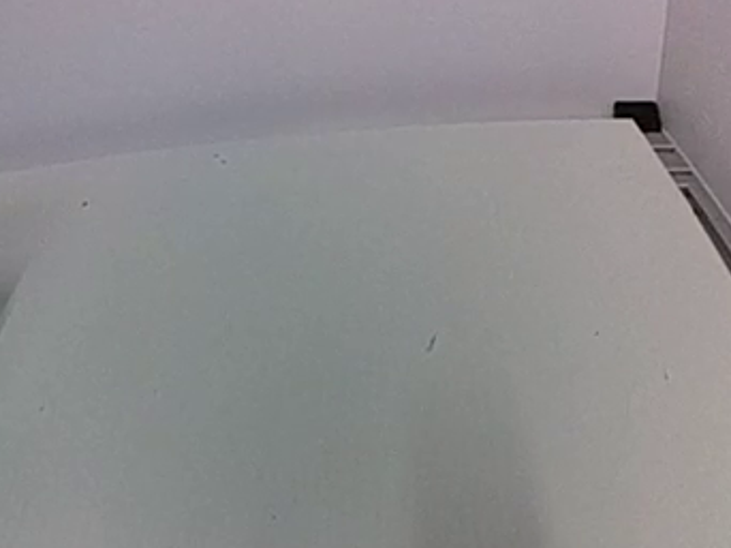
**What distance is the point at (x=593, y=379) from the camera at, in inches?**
Around 10.1 inches

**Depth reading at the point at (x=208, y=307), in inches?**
Around 12.2 inches

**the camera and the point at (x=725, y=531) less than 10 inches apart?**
Yes

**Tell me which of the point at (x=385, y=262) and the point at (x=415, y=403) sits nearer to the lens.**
The point at (x=415, y=403)

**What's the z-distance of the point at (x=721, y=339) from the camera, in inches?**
Around 10.6 inches

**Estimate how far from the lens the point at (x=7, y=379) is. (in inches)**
Around 11.1 inches

